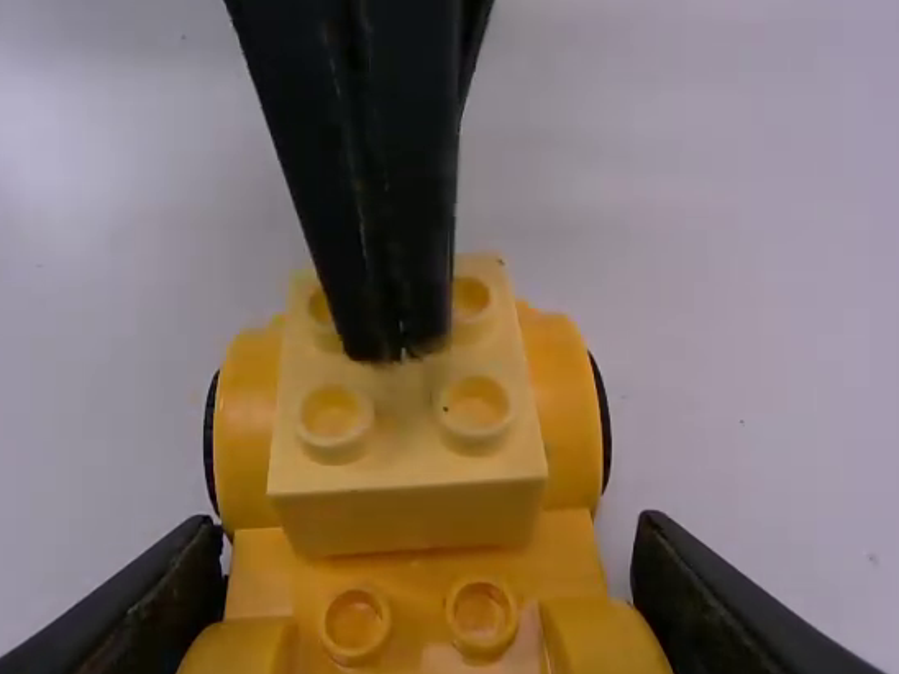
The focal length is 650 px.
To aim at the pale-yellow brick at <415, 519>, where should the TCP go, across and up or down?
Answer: Left by 0.2 centimeters and up by 1.6 centimeters
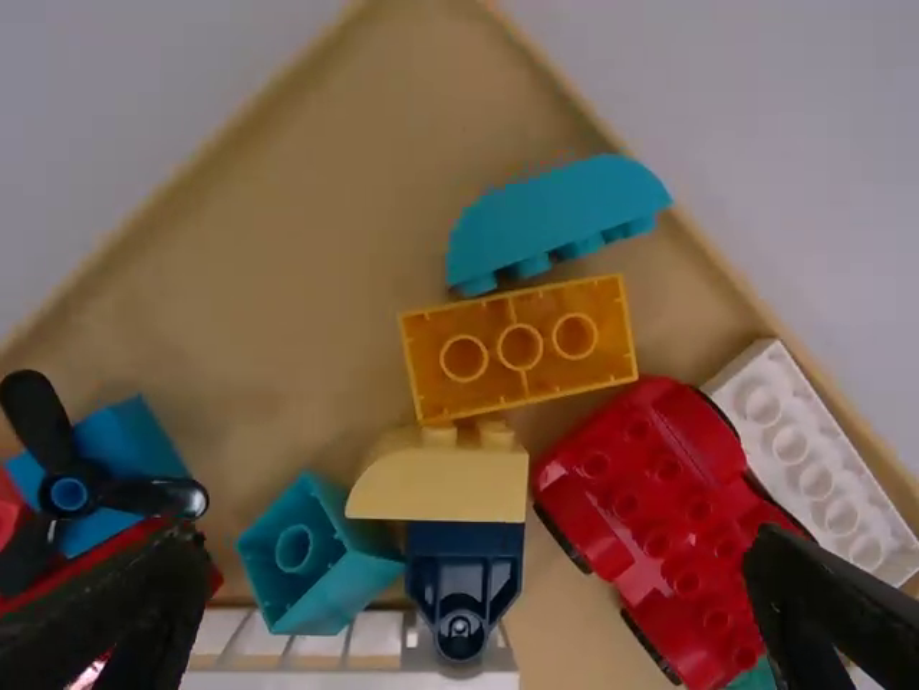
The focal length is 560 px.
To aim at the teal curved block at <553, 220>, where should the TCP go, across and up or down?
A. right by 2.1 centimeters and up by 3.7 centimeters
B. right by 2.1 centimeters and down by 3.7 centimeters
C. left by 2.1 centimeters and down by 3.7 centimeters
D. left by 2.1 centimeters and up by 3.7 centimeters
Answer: A.
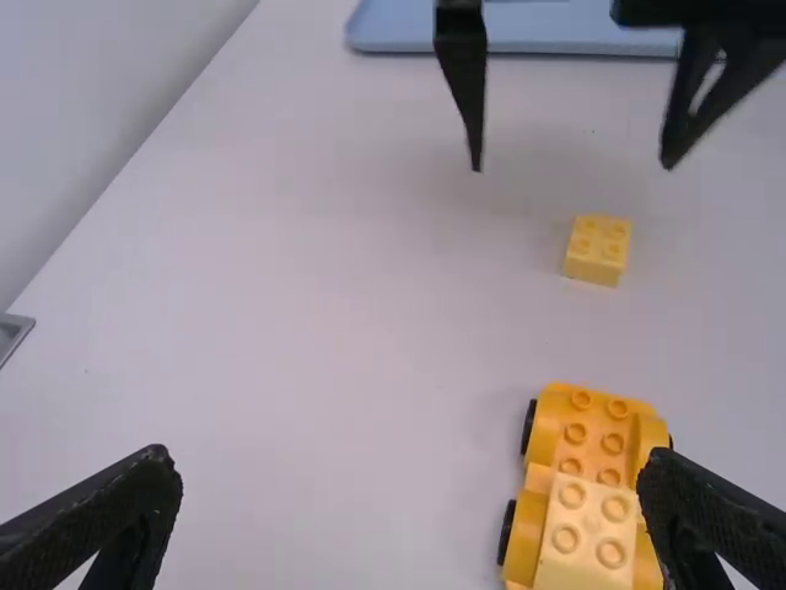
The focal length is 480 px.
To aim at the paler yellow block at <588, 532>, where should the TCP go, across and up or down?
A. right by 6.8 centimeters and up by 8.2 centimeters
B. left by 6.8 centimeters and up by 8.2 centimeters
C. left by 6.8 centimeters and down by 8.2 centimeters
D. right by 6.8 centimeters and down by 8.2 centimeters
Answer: D.
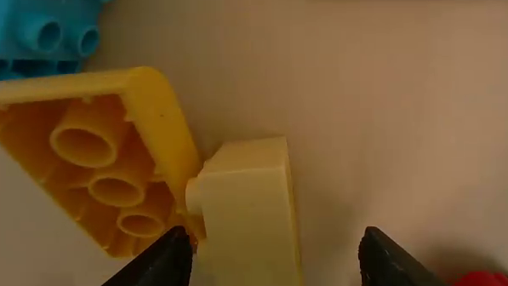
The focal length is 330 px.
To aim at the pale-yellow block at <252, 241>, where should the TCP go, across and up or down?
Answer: Left by 0.5 centimeters and up by 1.2 centimeters
